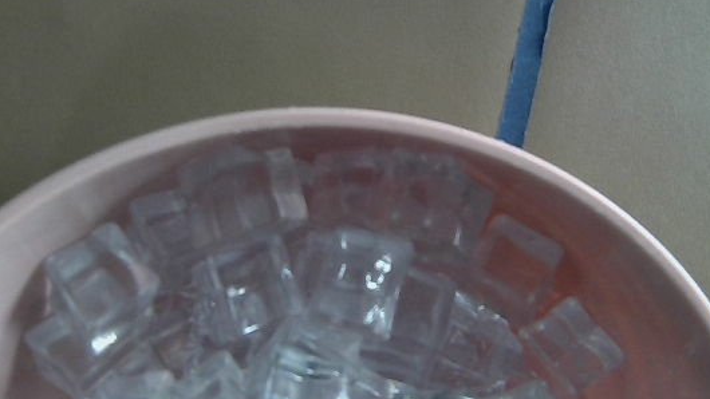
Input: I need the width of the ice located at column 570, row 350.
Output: Approximately 0.9 in.
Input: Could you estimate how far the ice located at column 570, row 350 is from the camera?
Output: Approximately 7.1 in.
